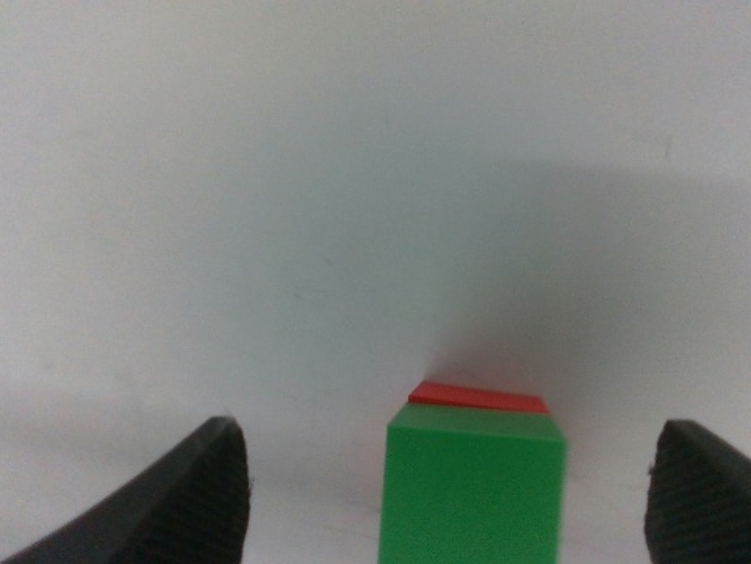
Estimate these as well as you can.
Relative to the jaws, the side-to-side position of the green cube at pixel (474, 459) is 0.013 m right.
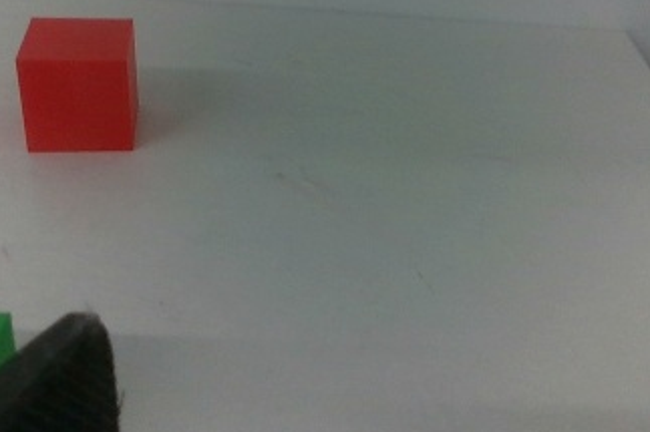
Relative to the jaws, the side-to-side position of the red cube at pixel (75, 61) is 0.134 m left.
